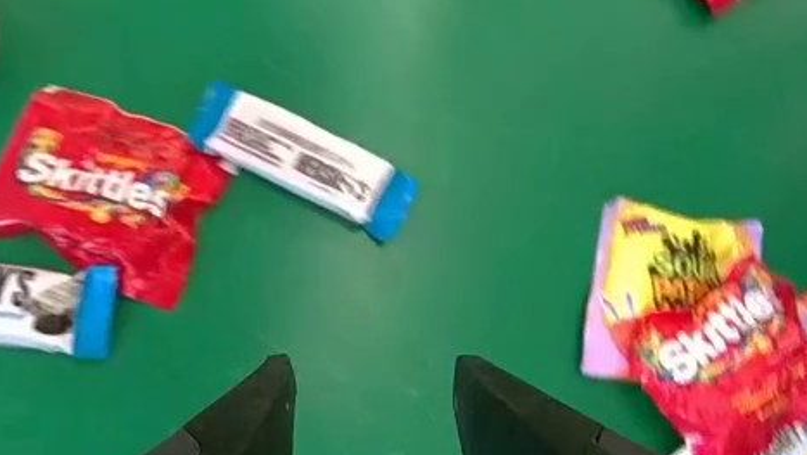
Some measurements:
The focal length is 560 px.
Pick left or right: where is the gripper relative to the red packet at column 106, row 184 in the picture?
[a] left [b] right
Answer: b
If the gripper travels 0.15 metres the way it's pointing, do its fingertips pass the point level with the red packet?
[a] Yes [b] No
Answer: a
